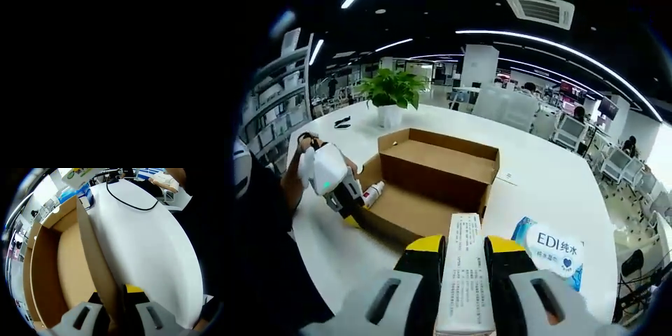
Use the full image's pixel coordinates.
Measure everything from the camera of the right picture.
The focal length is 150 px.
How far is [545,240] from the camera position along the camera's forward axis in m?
0.159

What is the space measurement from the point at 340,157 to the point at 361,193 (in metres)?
0.096

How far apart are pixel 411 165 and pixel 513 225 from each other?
283 millimetres

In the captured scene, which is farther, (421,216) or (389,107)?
(389,107)

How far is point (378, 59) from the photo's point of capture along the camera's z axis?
4.244 meters

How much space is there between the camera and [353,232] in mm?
249

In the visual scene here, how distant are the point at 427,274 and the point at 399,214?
279mm

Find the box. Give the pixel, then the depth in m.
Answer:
(434,185), 0.346 m

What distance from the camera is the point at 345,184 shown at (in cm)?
22.2

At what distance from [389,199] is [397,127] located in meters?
0.504

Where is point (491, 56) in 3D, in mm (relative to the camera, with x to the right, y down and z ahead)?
(1156, -4094, 4008)

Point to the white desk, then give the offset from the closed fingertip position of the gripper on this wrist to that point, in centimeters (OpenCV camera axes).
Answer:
(553,189), offset (32.5, 1.1, 31.6)

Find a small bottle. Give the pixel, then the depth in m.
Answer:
[372,192], 0.315 m

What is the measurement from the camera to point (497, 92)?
0.990 m

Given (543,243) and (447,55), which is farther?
(447,55)

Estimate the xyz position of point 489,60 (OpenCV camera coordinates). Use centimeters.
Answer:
(110.6, -394.4, 410.9)

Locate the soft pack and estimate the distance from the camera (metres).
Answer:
(464, 276), 0.070 metres

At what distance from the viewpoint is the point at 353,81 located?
13.104ft

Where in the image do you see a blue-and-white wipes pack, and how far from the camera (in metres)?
[549,250], 0.148 metres

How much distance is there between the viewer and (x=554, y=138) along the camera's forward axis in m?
2.048

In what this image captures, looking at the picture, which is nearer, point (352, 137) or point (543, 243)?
point (543, 243)

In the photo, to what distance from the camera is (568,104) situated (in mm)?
2308
